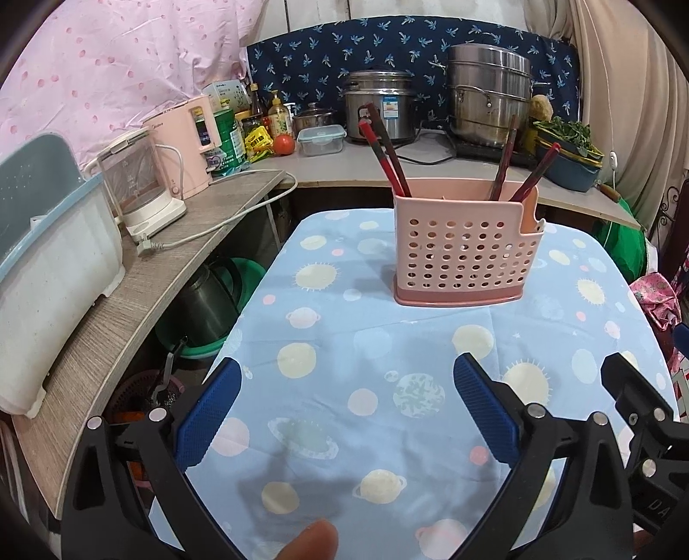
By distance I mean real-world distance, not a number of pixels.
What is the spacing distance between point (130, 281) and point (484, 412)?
472 mm

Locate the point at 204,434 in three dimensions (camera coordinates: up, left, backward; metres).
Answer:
(-0.053, 0.048, -0.070)

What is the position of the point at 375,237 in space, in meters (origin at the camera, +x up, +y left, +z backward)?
(0.073, -0.053, -0.455)

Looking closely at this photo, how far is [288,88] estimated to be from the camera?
3.096 ft

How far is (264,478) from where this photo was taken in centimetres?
18.6

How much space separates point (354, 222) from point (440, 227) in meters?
0.269

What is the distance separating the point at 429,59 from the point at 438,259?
974mm

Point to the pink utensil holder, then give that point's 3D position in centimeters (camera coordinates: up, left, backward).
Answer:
(467, 250), at (3.2, -13.2, -26.6)

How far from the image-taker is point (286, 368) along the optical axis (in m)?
0.279

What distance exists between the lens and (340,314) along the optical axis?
1.089 ft

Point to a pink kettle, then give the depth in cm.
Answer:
(182, 144), 49.0 cm

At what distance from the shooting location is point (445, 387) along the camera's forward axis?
241 mm

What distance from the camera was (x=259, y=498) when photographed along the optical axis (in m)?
0.170

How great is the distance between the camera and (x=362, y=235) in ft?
1.526

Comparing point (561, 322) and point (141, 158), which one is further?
point (141, 158)

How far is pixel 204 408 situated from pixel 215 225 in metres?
0.414

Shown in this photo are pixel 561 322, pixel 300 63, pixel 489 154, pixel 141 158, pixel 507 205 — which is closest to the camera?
pixel 507 205

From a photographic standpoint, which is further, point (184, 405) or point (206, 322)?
point (206, 322)

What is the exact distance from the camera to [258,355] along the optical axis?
11.63 inches
